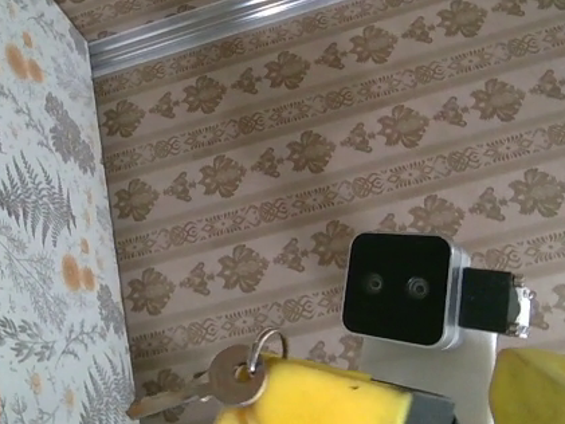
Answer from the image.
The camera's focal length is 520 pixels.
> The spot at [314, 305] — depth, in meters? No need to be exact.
About 0.71m
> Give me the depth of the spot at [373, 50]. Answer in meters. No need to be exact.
About 0.80m
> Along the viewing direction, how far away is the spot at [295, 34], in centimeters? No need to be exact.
About 82cm
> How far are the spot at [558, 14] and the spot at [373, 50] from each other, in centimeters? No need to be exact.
About 27cm
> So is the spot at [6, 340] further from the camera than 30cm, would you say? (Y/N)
Y
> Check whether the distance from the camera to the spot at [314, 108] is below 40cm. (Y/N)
N
